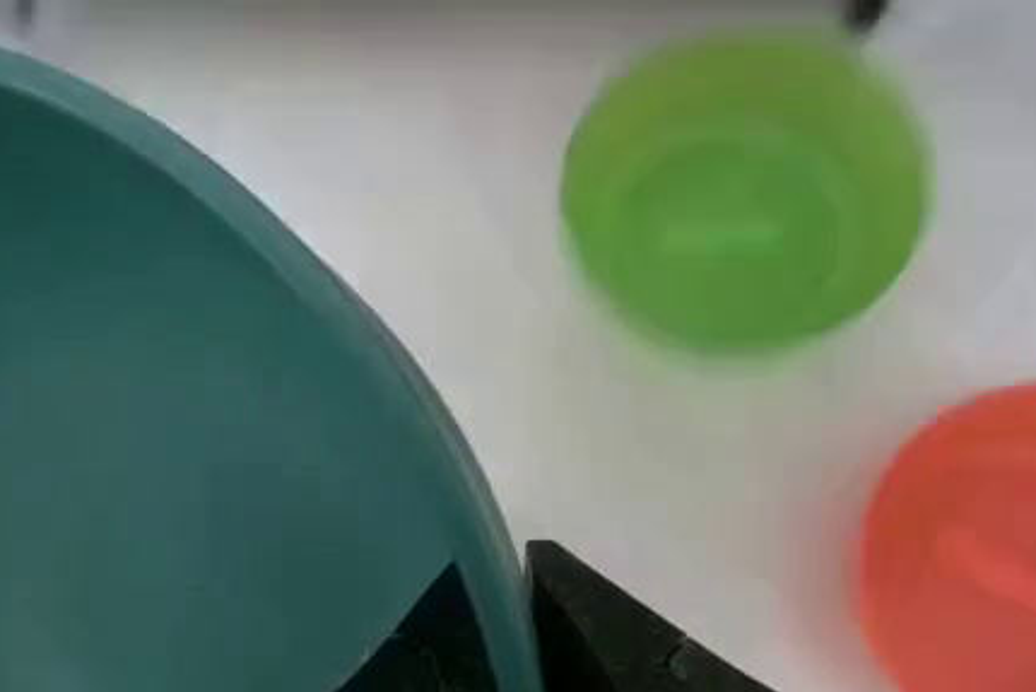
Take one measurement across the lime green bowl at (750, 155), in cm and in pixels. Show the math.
True span ≈ 12.6 cm
Edges: (562, 199), (928, 183)
Span in the image = √((928 - 562)² + (199 - 183)²) = 366 px
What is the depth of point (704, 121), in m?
0.314
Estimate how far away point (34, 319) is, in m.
0.129
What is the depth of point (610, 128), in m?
0.304
